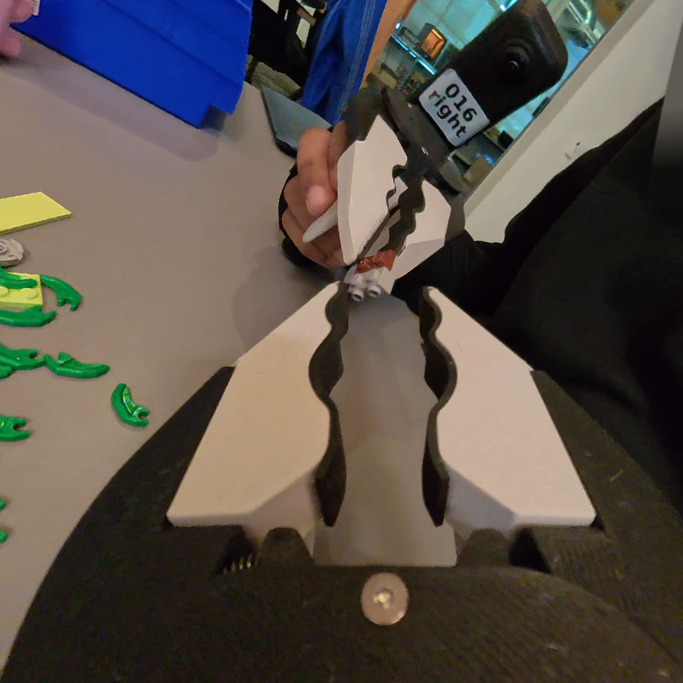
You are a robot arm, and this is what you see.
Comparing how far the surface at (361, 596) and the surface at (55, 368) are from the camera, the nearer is the surface at (361, 596).
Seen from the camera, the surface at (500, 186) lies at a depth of 2.852m.
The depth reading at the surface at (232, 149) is 0.367m.
